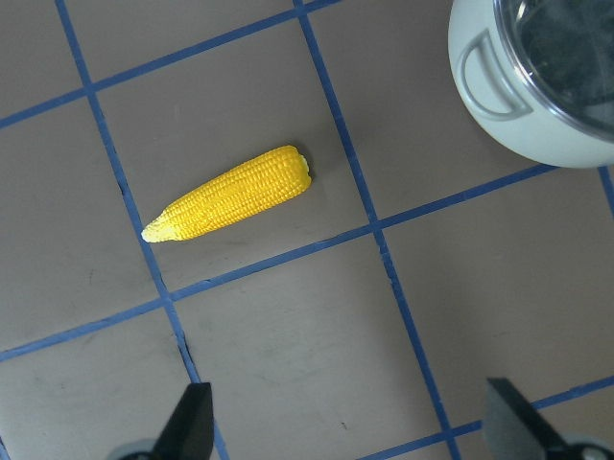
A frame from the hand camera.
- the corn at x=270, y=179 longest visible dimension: 7 in
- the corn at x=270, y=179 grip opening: 2 in
